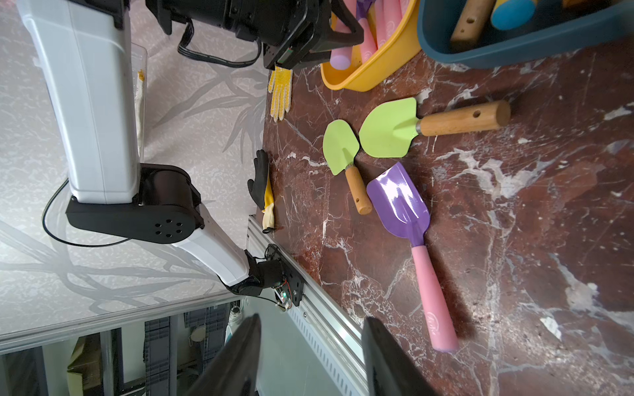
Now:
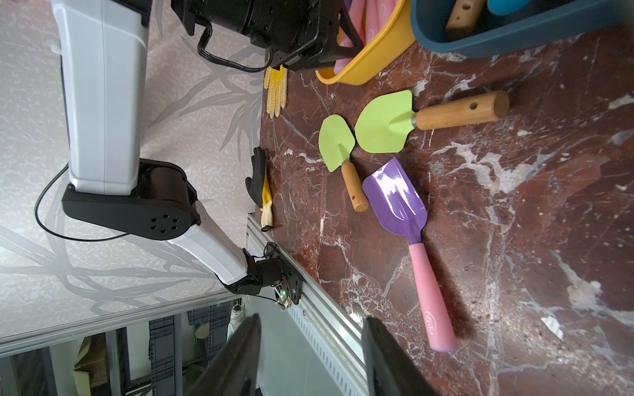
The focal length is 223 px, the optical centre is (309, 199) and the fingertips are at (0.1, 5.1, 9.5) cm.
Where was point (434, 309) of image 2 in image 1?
[436, 309]
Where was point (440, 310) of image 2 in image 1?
[442, 311]
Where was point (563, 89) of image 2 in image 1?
[562, 101]
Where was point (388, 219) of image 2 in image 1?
[391, 222]
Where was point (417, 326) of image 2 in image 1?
[418, 327]
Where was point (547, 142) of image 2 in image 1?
[546, 150]
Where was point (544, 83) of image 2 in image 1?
[543, 94]
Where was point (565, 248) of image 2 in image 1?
[563, 251]
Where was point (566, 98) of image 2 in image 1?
[564, 109]
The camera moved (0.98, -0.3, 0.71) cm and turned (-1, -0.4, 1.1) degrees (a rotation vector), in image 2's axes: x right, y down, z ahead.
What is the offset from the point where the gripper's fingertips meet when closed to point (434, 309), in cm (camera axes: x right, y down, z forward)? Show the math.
Same point in image 1: (436, 309)
Lens distortion: small
Corrected for the turn = (436, 309) rotated by (1, 0.4, -1.1) degrees = (439, 302)
Disparity in y = 302 - 309 = -7 px, too small to triangulate
Depth by eye ~ 23.3 cm
Right of the camera ~ 13.1 cm
Down from the camera ~ 10.7 cm
From the fingertips = (right, down, depth) - fingertips = (13.1, 10.7, 23.3) - (0.1, 5.1, 9.5) = (13.0, 5.6, 13.8) cm
Would closing now pinch that exact spot? no
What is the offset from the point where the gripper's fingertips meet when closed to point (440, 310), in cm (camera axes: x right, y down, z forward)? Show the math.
Same point in image 1: (442, 311)
Lens distortion: small
Corrected for the turn = (442, 311) rotated by (1, 0.4, -1.1) degrees = (445, 304)
Disparity in y = 304 - 310 = -6 px, too small to triangulate
Depth by eye ~ 23.2 cm
Right of the camera ~ 13.6 cm
Down from the camera ~ 10.7 cm
From the fingertips = (right, down, depth) - fingertips = (13.6, 10.7, 23.2) - (0.1, 5.1, 9.5) = (13.5, 5.6, 13.7) cm
Would closing now pinch that exact spot? no
